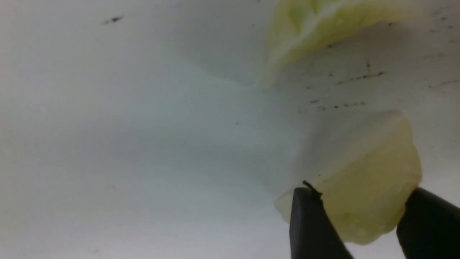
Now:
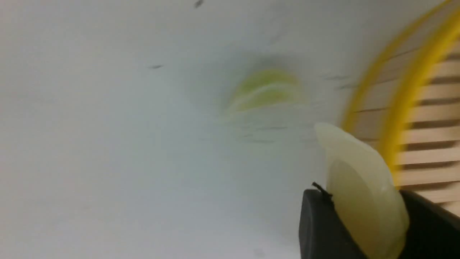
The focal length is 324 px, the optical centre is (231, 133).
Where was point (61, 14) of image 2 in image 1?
out of view
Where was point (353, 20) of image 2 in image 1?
out of view
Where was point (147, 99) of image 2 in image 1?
[144, 65]
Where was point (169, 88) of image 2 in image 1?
[178, 37]
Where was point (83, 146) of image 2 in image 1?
[67, 164]
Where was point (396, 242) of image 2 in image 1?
on the gripper
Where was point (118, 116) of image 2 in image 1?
[105, 105]
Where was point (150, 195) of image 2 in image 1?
[190, 220]
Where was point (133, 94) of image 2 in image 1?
[119, 62]
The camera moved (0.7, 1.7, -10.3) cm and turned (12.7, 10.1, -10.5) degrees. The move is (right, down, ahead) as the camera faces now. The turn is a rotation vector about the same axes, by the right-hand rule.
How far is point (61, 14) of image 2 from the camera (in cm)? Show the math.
In image 1: out of view, so can't triangulate
Depth ≈ 20.8 cm
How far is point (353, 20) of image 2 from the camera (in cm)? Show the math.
In image 1: out of view, so can't triangulate
Depth ≈ 23.0 cm
